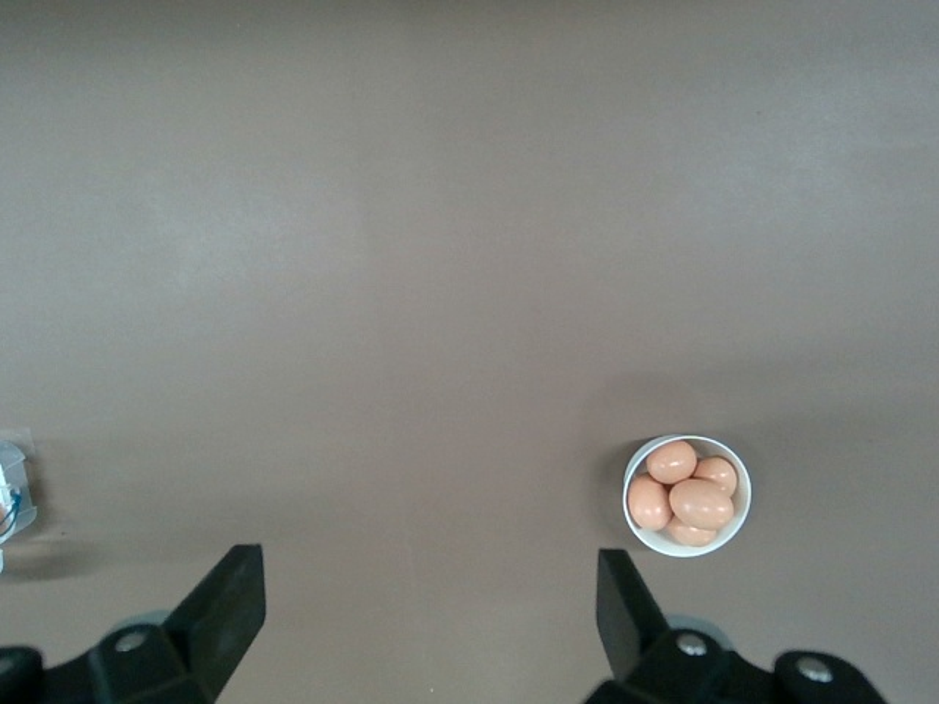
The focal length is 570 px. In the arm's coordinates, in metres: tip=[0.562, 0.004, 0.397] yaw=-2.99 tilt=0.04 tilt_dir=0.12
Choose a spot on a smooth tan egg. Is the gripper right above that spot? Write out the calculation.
Smooth tan egg: pixel (669, 462)
Where the gripper would land: (473, 368)
Gap right in the picture ≈ 0.181 m
Gap up in the picture ≈ -0.083 m
Picture right, in the arm's axes = (cos(yaw), sin(yaw)) = (cos(-2.99), sin(-2.99)) = (-0.989, -0.151)
Picture up, in the arm's axes = (-sin(yaw), cos(yaw)) = (0.151, -0.989)
Move = gap right × picture right + gap up × picture up = 0.181 × (-0.989, -0.151) + (-0.083) × (0.151, -0.989) = (-0.192, 0.055) m
Target = tip + move = (0.562, 0.004) + (-0.192, 0.055) = (0.370, 0.059) m
Distance to move = √((-0.192)² + 0.055²) = 0.200 m
Lined up (within 0.02 m)? 0.200 ≥ 0.02, so no
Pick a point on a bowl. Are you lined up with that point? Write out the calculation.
Bowl: pixel (660, 541)
Where the gripper would land: (473, 368)
Gap right in the picture ≈ 0.176 m
Gap up in the picture ≈ -0.164 m
Picture right, in the arm's axes = (cos(yaw), sin(yaw)) = (cos(-2.99), sin(-2.99)) = (-0.989, -0.151)
Picture up, in the arm's axes = (-sin(yaw), cos(yaw)) = (0.151, -0.989)
Move = gap right × picture right + gap up × picture up = 0.176 × (-0.989, -0.151) + (-0.164) × (0.151, -0.989) = (-0.199, 0.136) m
Target = tip + move = (0.562, 0.004) + (-0.199, 0.136) = (0.363, 0.140) m
Distance to move = √((-0.199)² + 0.136²) = 0.241 m
Lined up (within 0.02 m)? 0.241 ≥ 0.02, so no
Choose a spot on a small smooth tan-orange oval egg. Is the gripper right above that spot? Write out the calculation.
Small smooth tan-orange oval egg: pixel (699, 502)
Where the gripper would land: (473, 368)
Gap right in the picture ≈ 0.200 m
Gap up in the picture ≈ -0.114 m
Picture right, in the arm's axes = (cos(yaw), sin(yaw)) = (cos(-2.99), sin(-2.99)) = (-0.989, -0.151)
Picture up, in the arm's axes = (-sin(yaw), cos(yaw)) = (0.151, -0.989)
Move = gap right × picture right + gap up × picture up = 0.200 × (-0.989, -0.151) + (-0.114) × (0.151, -0.989) = (-0.215, 0.083) m
Target = tip + move = (0.562, 0.004) + (-0.215, 0.083) = (0.347, 0.087) m
Distance to move = √((-0.215)² + 0.083²) = 0.230 m
Lined up (within 0.02 m)? 0.230 ≥ 0.02, so no
